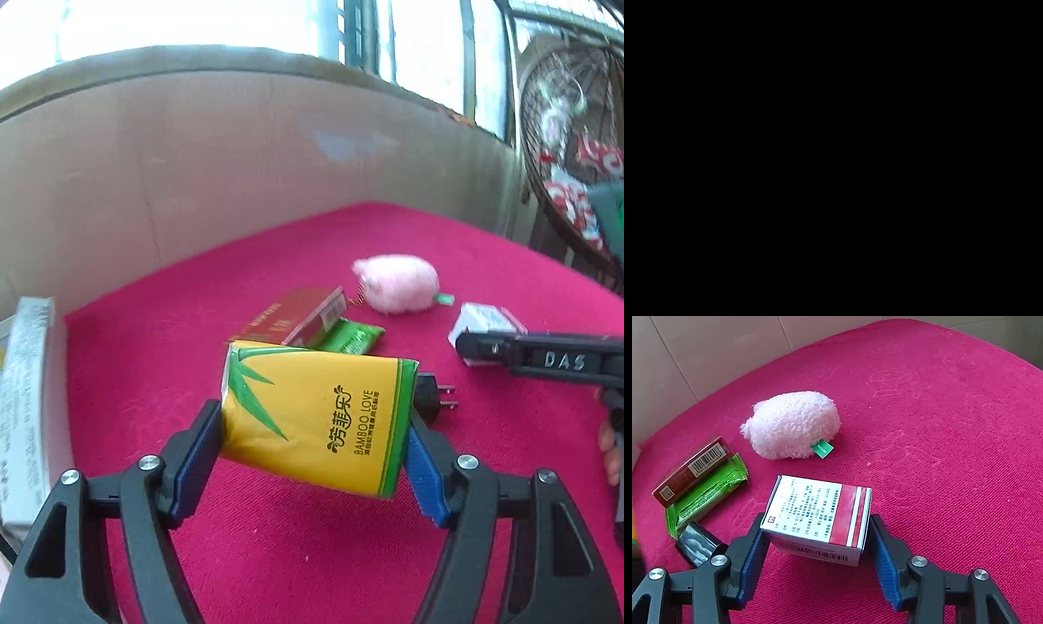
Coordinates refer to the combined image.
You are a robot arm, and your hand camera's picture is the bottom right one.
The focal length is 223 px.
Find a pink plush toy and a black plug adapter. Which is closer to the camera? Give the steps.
Pink plush toy: at (794, 426), depth ≈ 15.6 cm
Black plug adapter: at (698, 544), depth ≈ 12.9 cm
Depths: 12.9 < 15.6
Answer: black plug adapter
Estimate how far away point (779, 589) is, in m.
0.118
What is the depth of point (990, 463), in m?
0.125
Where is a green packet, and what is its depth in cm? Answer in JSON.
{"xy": [705, 497], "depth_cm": 17.3}
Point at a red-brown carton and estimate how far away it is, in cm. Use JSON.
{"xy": [692, 471], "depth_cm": 17.5}
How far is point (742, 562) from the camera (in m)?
0.075
